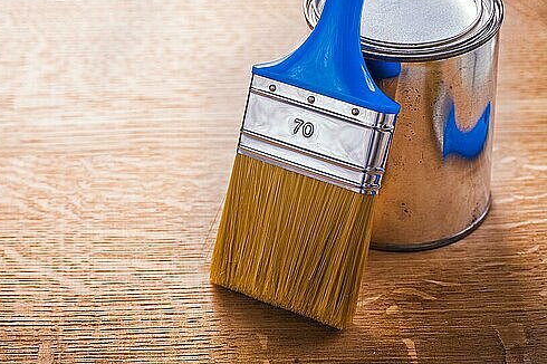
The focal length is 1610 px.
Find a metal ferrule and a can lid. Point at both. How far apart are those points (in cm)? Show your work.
Metal ferrule: pixel (316, 135), depth ≈ 77.4 cm
Can lid: pixel (421, 11), depth ≈ 82.3 cm
Difference in the image plane ≈ 8.5 cm
Depth difference = 82.3 - 77.4 = 4.9 cm
Straight-line distance = sqrt(difference in the image plane^2 + depth difference^2) = sqrt(8.5^2 + 4.9^2) = 9.8 cm
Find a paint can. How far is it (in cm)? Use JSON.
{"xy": [431, 96], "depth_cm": 79.7}
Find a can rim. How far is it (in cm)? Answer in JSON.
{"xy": [430, 48], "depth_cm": 79.0}
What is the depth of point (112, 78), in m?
0.977
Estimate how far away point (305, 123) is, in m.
0.776
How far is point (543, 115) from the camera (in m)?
0.933
